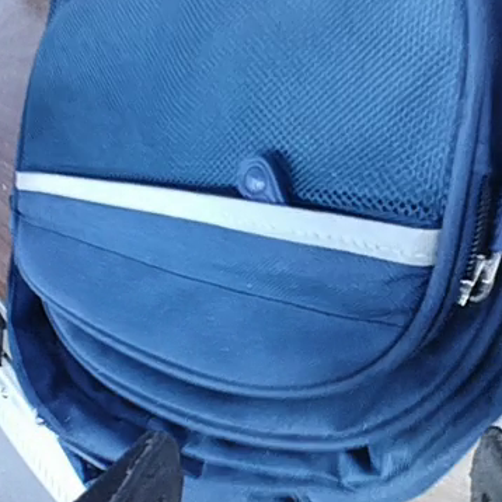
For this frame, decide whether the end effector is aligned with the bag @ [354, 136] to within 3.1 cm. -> no
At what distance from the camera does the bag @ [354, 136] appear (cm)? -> 12 cm
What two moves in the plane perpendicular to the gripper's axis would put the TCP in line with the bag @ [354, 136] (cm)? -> 1 cm right, 5 cm up
